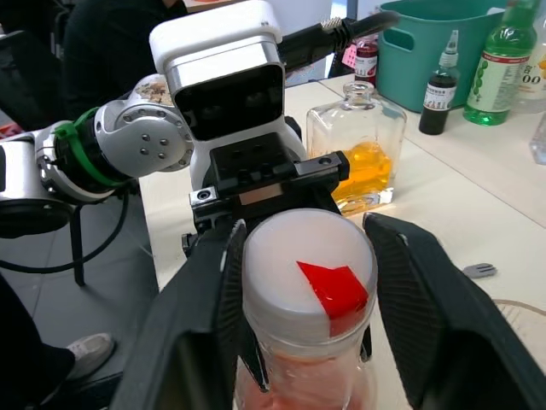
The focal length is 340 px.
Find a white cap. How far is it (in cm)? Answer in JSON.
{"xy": [308, 272], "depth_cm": 8.6}
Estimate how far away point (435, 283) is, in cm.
6.3
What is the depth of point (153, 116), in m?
0.21
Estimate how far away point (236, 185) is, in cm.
14.2
